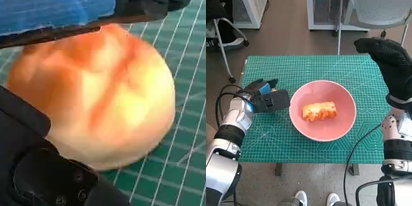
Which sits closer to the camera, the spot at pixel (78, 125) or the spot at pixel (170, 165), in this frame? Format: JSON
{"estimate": "spot at pixel (78, 125)"}
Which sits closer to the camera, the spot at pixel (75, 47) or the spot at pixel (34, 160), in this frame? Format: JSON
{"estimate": "spot at pixel (34, 160)"}
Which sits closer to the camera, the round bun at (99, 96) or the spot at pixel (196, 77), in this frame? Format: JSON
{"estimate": "round bun at (99, 96)"}
